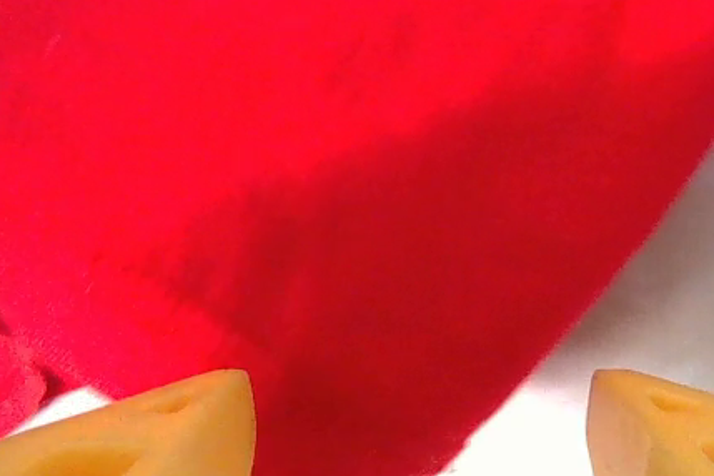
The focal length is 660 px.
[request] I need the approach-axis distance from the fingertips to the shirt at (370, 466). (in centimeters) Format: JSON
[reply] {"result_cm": 2.4}
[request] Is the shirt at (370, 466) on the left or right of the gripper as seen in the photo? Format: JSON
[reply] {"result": "left"}
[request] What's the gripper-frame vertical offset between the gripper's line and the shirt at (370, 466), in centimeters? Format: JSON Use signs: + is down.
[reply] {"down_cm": 4.3}
